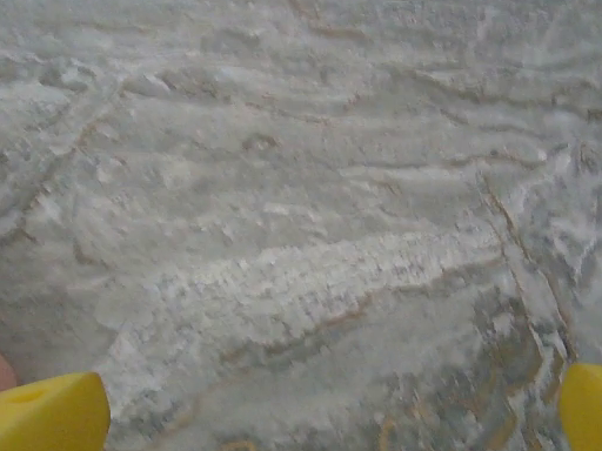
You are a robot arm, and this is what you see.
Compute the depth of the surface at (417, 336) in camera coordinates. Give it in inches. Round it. Around 6 inches
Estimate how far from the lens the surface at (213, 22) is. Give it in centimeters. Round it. Around 25 centimeters
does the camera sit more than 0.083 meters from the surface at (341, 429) Yes
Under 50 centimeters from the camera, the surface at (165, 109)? Yes
